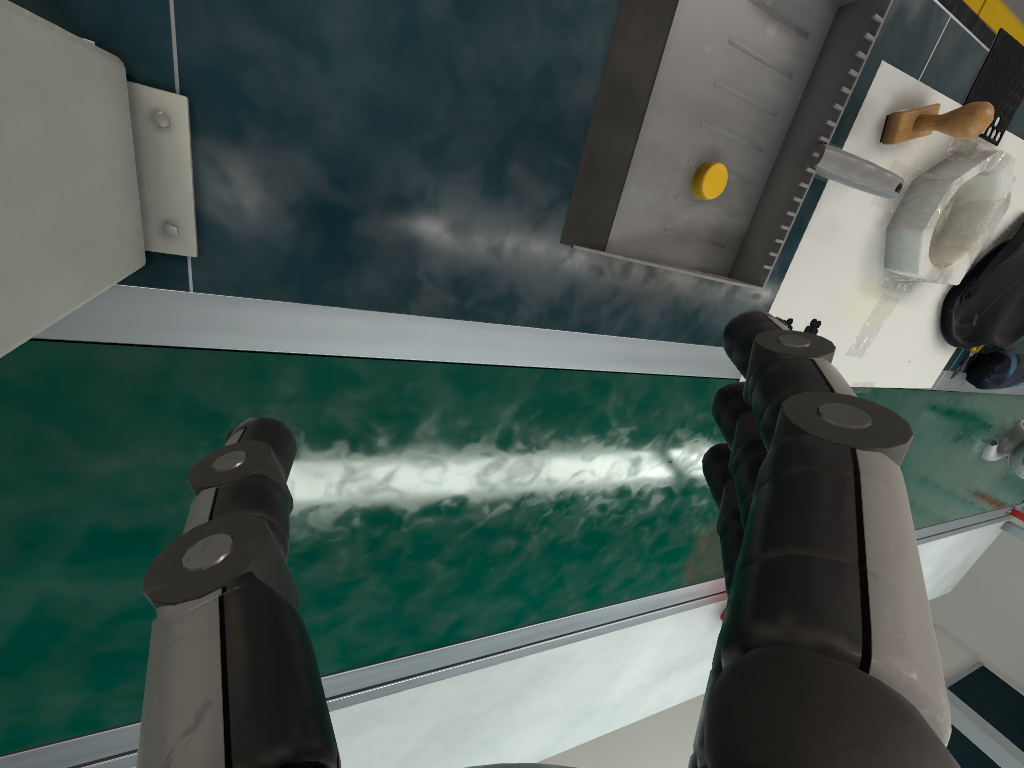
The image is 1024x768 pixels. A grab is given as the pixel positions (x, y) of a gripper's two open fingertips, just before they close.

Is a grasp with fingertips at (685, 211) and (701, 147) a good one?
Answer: No

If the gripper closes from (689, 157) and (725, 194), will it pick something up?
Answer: Yes

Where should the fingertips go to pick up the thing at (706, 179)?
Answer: [[698, 211], [713, 148]]

